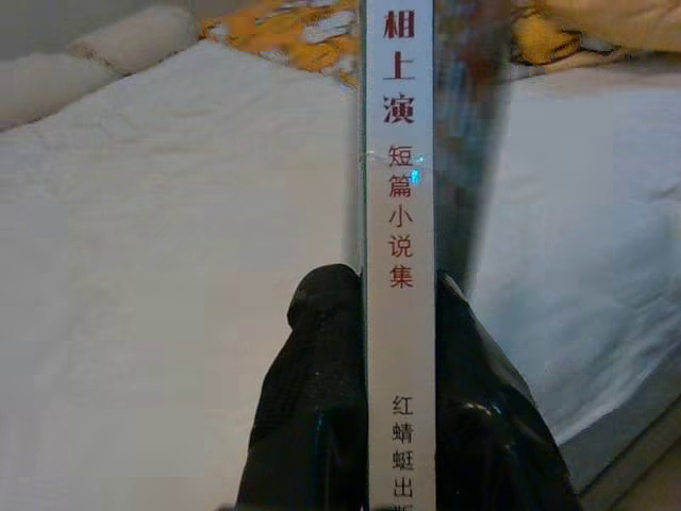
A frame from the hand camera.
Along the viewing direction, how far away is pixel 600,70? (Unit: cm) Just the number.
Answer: 49.9
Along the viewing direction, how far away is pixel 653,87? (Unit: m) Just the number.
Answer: 0.458
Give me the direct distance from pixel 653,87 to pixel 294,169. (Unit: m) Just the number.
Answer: 0.404
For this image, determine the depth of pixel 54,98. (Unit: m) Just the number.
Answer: 0.957
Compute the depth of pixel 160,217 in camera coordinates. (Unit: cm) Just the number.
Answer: 51.4
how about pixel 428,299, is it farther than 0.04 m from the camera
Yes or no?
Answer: Yes.
